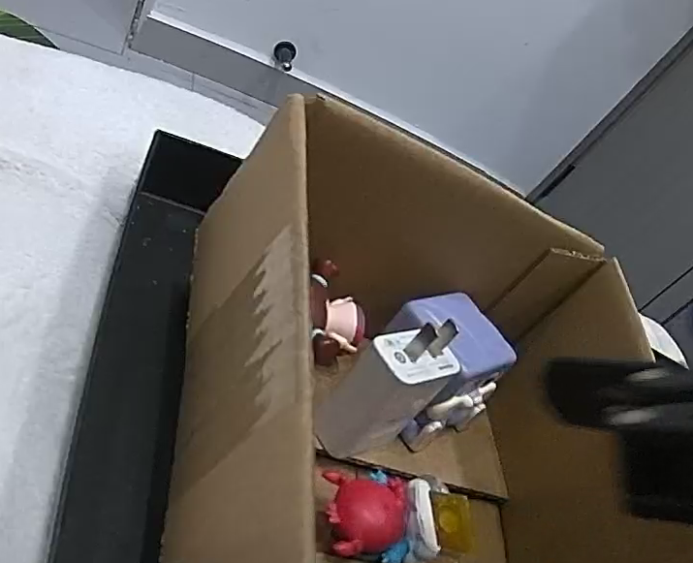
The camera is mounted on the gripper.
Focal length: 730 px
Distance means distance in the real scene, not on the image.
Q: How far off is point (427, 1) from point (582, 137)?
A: Measured point to point, point (582, 137) and point (427, 1) are 1.6 feet apart.
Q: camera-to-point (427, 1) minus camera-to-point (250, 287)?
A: Compared with point (250, 287), point (427, 1) is farther from the lens by 3.7 feet.
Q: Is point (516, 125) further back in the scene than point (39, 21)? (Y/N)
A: Y
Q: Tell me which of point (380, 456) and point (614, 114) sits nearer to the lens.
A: In the comparison between point (380, 456) and point (614, 114), the closer to the camera is point (380, 456).
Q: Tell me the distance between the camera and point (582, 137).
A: From the viewpoint of this photo, point (582, 137) is 5.2 feet away.
